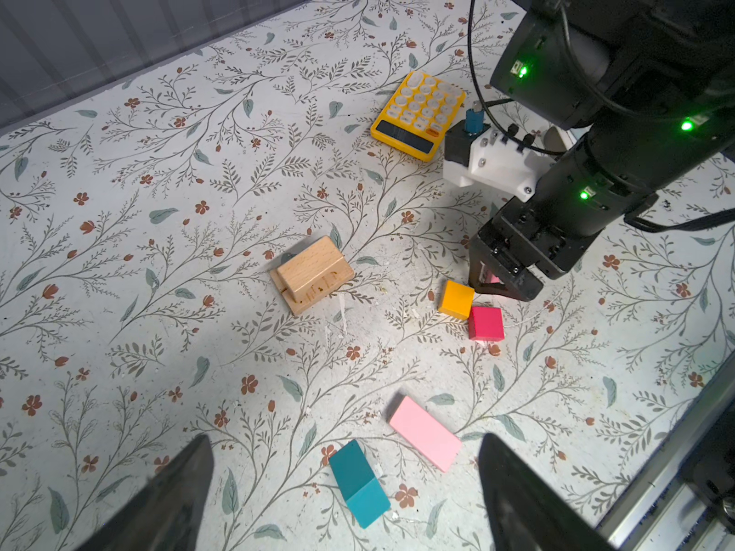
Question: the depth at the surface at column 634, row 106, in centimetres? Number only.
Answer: 18.2

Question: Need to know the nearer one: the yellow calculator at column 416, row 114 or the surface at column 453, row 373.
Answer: surface at column 453, row 373

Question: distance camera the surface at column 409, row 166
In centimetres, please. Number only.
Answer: 40.2

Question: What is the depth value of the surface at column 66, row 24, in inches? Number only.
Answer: 14.2

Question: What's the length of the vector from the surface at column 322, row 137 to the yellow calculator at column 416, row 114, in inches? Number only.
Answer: 5.0

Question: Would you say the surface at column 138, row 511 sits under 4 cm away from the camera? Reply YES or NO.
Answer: NO.

